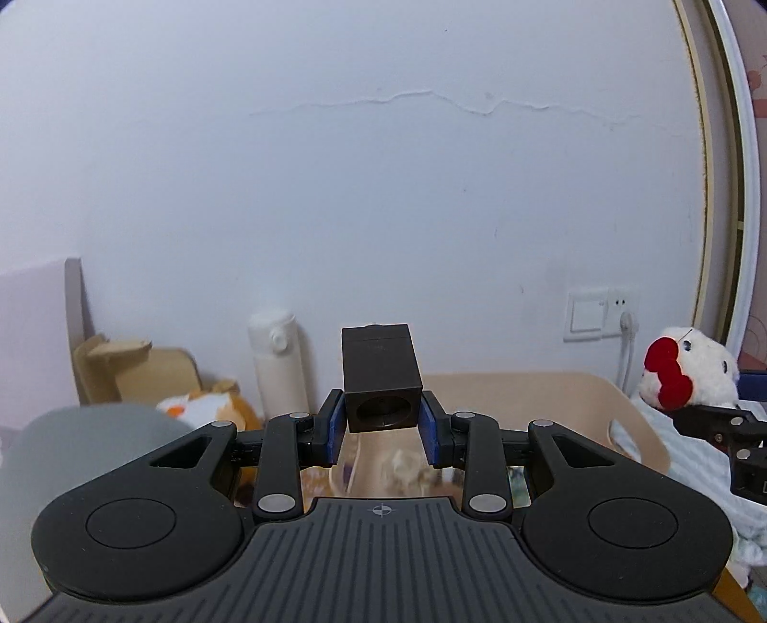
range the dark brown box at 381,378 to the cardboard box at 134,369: 47.7 cm
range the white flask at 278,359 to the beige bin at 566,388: 35.8 cm
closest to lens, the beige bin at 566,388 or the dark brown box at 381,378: the dark brown box
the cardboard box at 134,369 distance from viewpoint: 43.5 cm
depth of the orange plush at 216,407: 36.4 cm
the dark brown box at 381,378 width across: 3.0 cm
